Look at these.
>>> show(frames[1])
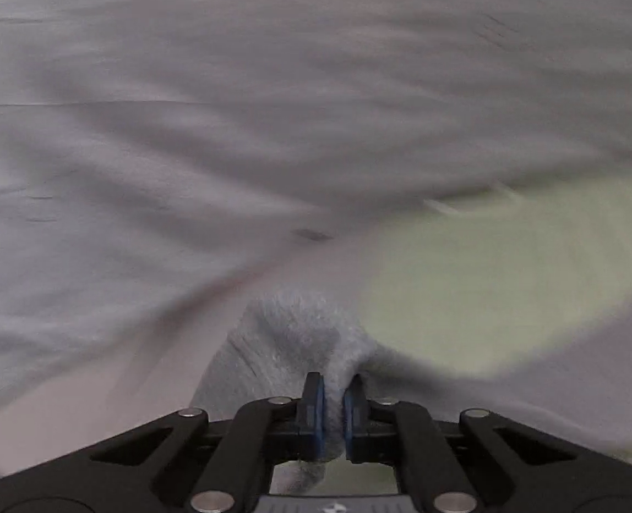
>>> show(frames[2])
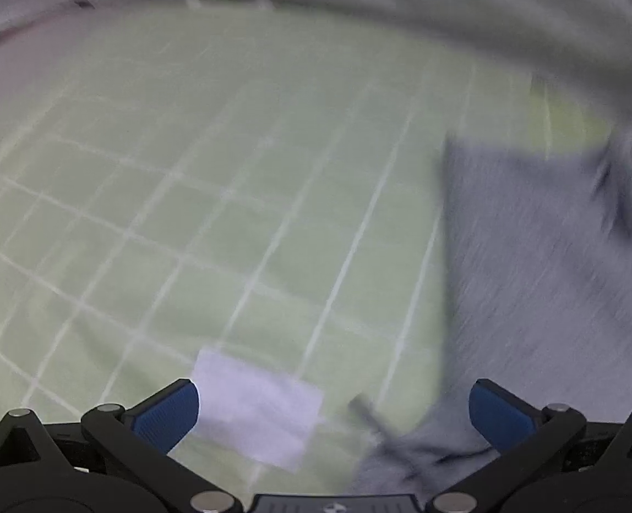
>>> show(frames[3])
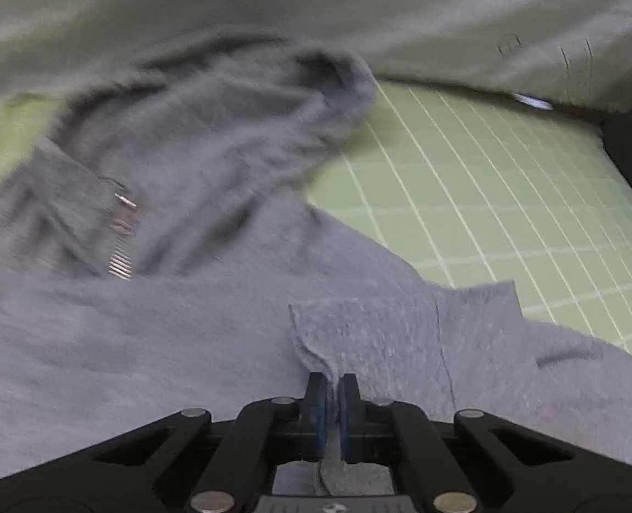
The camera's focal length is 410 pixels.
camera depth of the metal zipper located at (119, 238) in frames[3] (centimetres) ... 20.3
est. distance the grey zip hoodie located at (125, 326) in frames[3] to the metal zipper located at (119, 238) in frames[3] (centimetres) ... 5.5
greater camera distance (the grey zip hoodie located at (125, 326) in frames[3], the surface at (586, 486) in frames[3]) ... grey zip hoodie located at (125, 326) in frames[3]
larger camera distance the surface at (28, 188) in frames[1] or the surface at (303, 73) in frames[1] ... surface at (303, 73) in frames[1]
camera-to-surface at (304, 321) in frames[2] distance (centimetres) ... 18.4
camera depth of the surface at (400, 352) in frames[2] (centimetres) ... 17.9
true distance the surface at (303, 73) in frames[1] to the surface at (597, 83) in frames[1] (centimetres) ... 28.5
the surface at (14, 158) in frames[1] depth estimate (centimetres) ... 26.3
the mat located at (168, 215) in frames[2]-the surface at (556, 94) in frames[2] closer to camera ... mat located at (168, 215) in frames[2]
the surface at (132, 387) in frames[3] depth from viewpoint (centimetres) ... 15.8
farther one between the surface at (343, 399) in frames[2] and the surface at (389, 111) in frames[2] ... surface at (389, 111) in frames[2]
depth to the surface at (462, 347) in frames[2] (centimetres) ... 17.3
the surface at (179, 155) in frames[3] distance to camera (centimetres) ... 25.4
